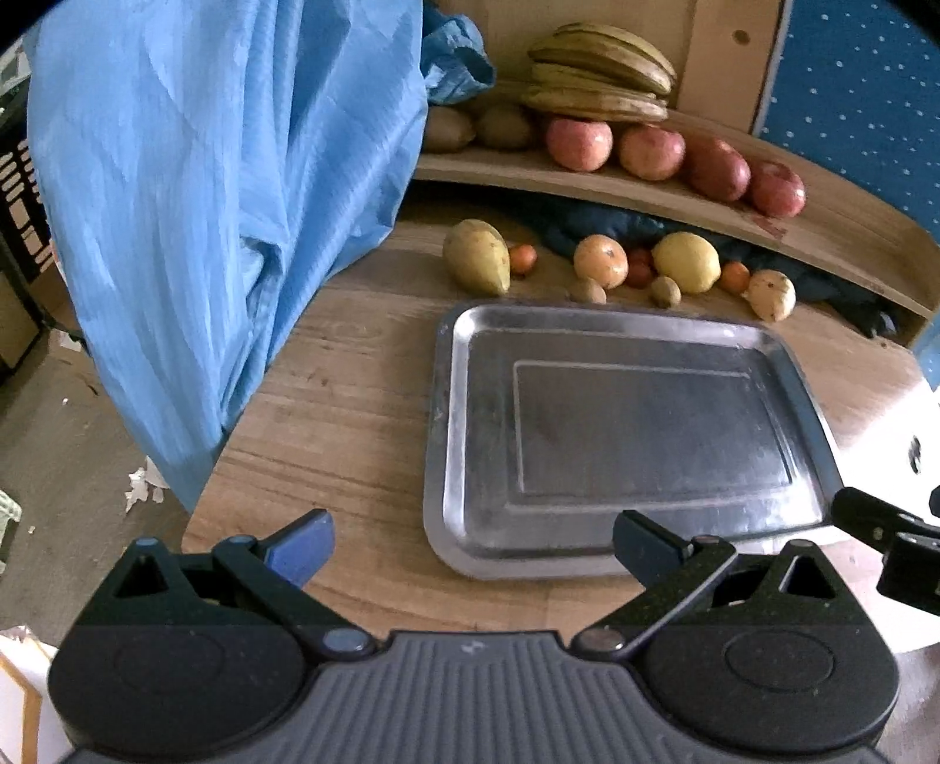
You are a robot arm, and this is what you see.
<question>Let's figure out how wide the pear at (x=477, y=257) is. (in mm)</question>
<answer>~54 millimetres</answer>
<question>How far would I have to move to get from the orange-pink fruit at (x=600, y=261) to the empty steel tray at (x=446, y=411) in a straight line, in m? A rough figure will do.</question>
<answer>~0.18 metres</answer>
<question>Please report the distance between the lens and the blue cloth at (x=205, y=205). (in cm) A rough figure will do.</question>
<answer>~19 centimetres</answer>
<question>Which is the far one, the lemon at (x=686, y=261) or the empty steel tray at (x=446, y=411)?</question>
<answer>the lemon</answer>
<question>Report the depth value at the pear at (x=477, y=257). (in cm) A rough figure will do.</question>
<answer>~32 centimetres</answer>
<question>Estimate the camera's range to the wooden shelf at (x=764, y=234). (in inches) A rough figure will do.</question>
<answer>~13 inches</answer>
